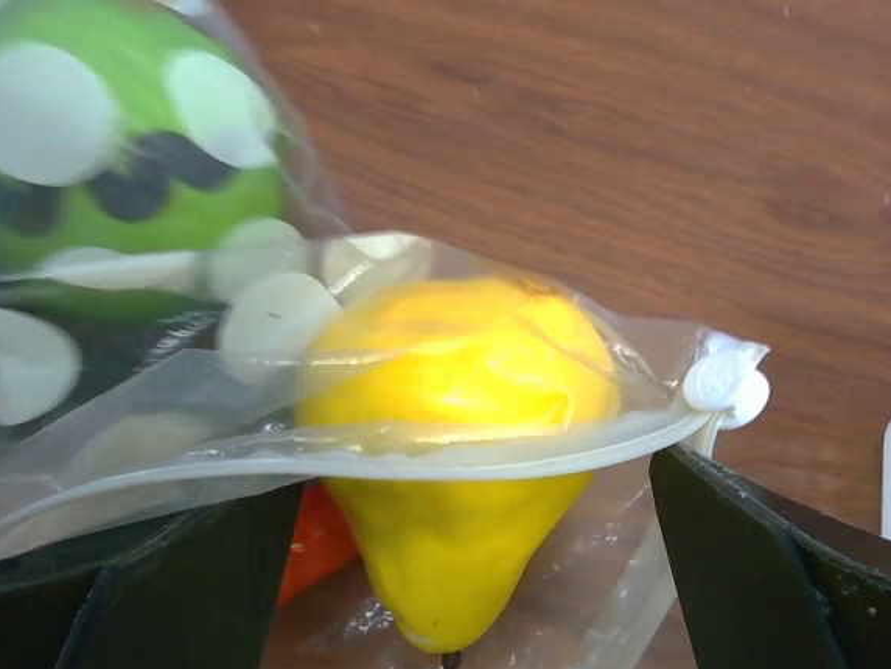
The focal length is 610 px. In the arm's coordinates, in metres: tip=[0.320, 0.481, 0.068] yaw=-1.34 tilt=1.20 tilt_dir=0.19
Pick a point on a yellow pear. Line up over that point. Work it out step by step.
Yellow pear: at (454, 422)
Spot straight below the gripper: (474, 456)
Gap right in the picture ≈ -0.007 m
Gap up in the picture ≈ 0.000 m
Picture right, in the arm's axes = (cos(yaw), sin(yaw)) = (cos(-1.34), sin(-1.34)) = (0.229, -0.973)
Picture up, in the arm's axes = (-sin(yaw), cos(yaw)) = (0.973, 0.229)
Move = gap right × picture right + gap up × picture up = -0.007 × (0.229, -0.973) + 0.000 × (0.973, 0.229) = (-0.002, 0.007) m
New position = tip + move = (0.320, 0.481) + (-0.002, 0.007) = (0.318, 0.488) m
Length of the move = √((-0.002)² + 0.007²) = 0.007 m
Already lined up (within 0.02 m)? 0.007 < 0.02, so yes
